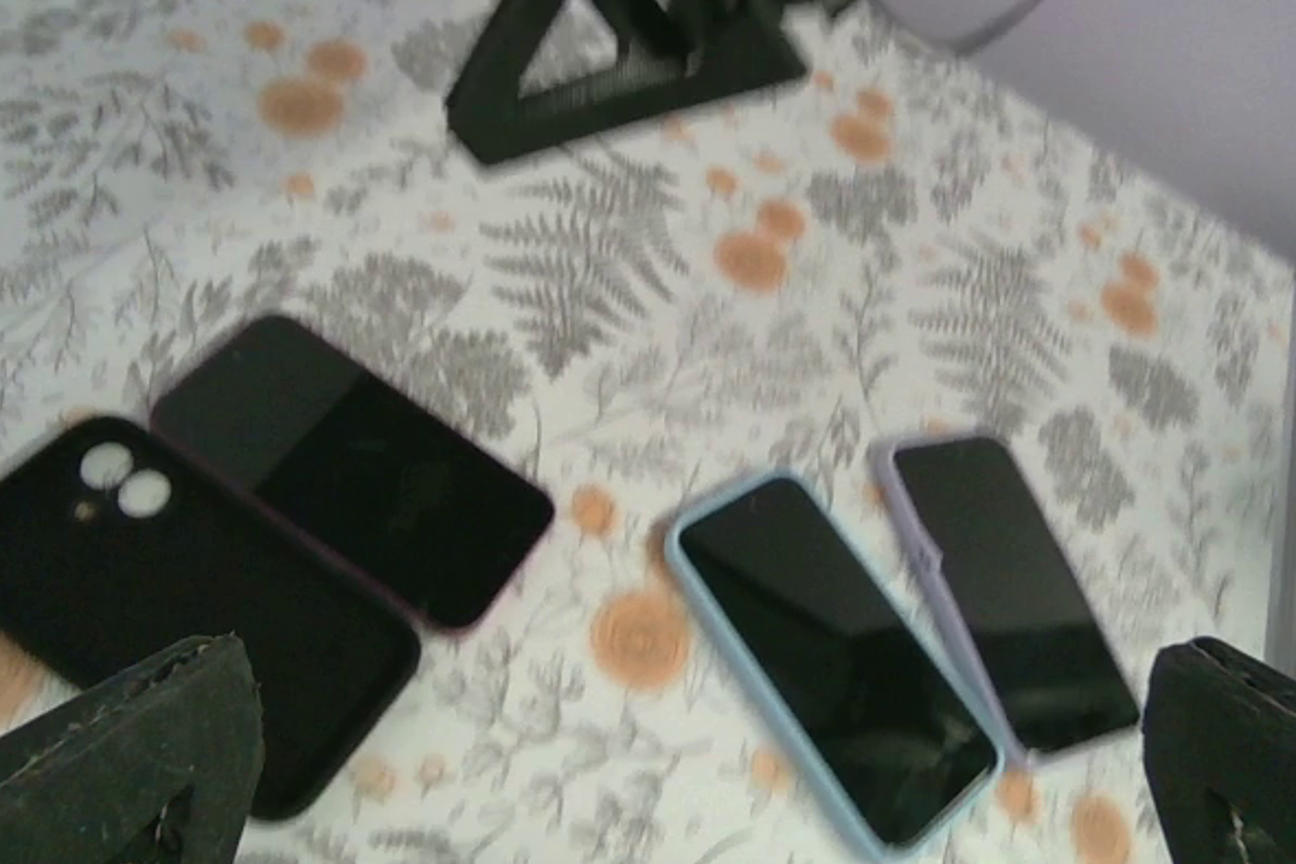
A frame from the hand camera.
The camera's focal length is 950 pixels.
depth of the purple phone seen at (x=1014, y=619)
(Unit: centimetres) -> From where the picture was taken, the purple phone seen at (x=1014, y=619) is about 41.1 centimetres away.
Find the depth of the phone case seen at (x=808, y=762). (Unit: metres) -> From the viewpoint of this photo, the phone case seen at (x=808, y=762) is 0.352 metres away.
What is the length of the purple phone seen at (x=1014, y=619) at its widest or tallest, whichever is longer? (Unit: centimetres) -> From one end to the other, the purple phone seen at (x=1014, y=619) is roughly 14.6 centimetres.
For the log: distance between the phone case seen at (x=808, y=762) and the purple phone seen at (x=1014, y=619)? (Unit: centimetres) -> In the real scene, the phone case seen at (x=808, y=762) and the purple phone seen at (x=1014, y=619) are separated by 12.0 centimetres, point to point.
